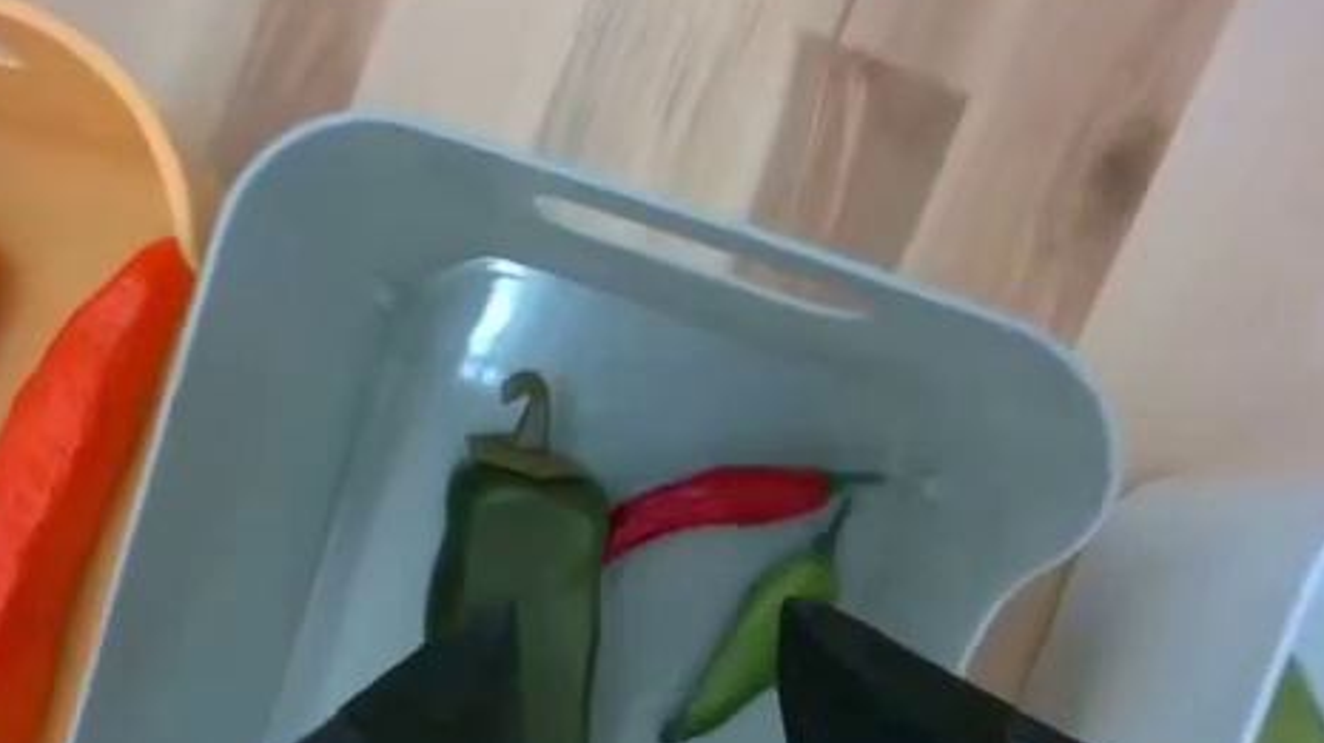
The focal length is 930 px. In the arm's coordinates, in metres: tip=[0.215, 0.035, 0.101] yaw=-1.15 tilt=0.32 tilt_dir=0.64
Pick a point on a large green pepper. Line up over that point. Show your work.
Large green pepper: pixel (519, 556)
Spot straight below the gripper: (643, 550)
Gap right in the image: about -0.026 m
Gap up in the image: about 0.002 m
Image right, in the arm's axes = (cos(yaw), sin(yaw)) = (cos(-1.15), sin(-1.15)) = (0.408, -0.913)
Image up, in the arm's axes = (-sin(yaw), cos(yaw)) = (0.913, 0.408)
Move = gap right * image right + gap up * image up = -0.026 * (0.408, -0.913) + 0.002 * (0.913, 0.408) = (-0.009, 0.025) m
Goal = tip + move = (0.215, 0.035) + (-0.009, 0.025) = (0.206, 0.060) m
Distance to move = sqrt((-0.009)^2 + 0.025^2) = 0.027 m
Lined up to begin with (within 0.02 m)? 0.027 >= 0.02, so no
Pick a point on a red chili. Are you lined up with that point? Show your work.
Red chili: pixel (736, 493)
Spot straight below the gripper: (643, 550)
Gap right in the image: about 0.020 m
Gap up in the image: about 0.014 m
Image right, in the arm's axes = (cos(yaw), sin(yaw)) = (cos(-1.15), sin(-1.15)) = (0.408, -0.913)
Image up, in the arm's axes = (-sin(yaw), cos(yaw)) = (0.913, 0.408)
Move = gap right * image right + gap up * image up = 0.020 * (0.408, -0.913) + 0.014 * (0.913, 0.408) = (0.021, -0.013) m
Goal = tip + move = (0.215, 0.035) + (0.021, -0.013) = (0.236, 0.022) m
Distance to move = sqrt(0.021^2 + (-0.013)^2) = 0.025 m
Lined up (within 0.02 m)? 0.025 >= 0.02, so no
